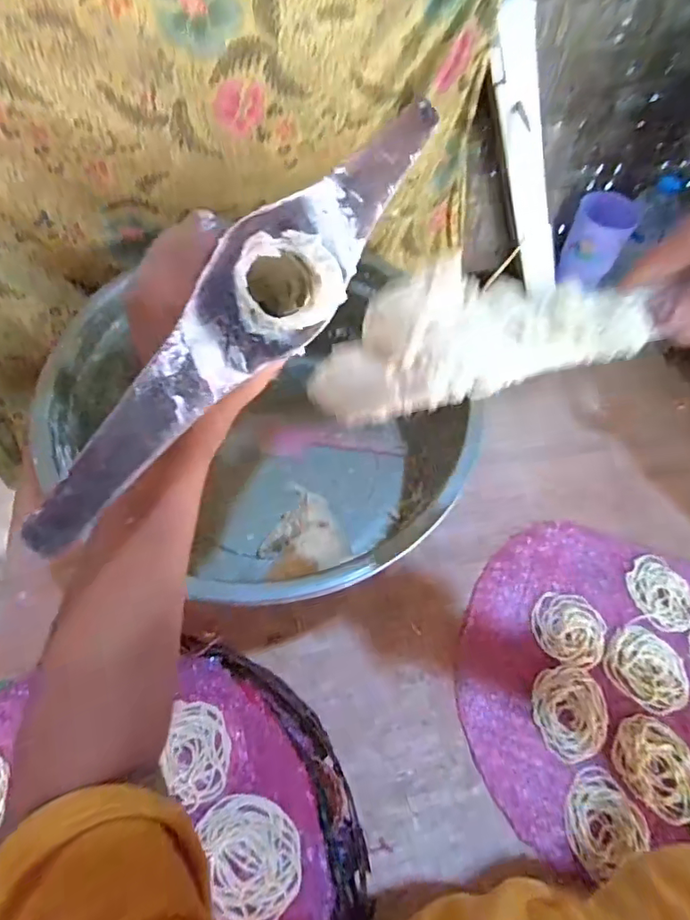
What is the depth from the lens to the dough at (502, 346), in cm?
22.5
